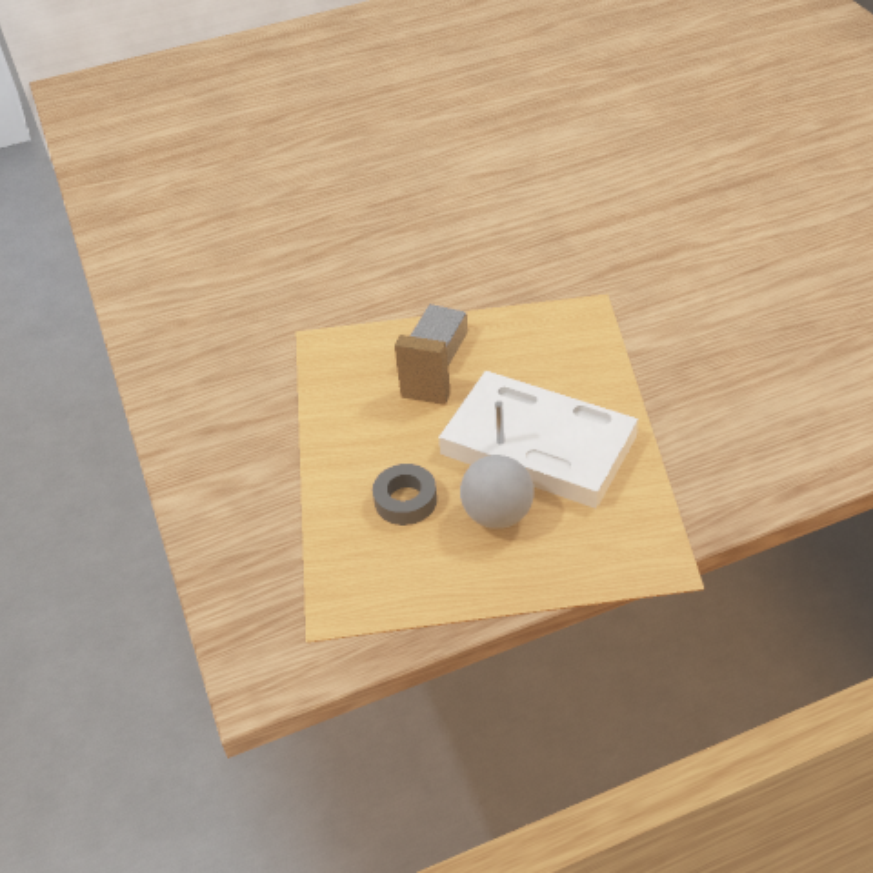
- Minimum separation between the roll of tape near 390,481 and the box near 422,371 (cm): 9.9
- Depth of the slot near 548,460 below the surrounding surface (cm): 0.4
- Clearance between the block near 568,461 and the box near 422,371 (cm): 2.6
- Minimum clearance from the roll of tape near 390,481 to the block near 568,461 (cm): 3.6
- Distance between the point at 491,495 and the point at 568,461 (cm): 10.2
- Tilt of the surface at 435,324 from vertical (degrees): 90
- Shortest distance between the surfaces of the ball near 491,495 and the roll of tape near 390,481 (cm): 2.8
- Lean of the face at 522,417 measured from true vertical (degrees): 90
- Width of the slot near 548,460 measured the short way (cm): 1.6
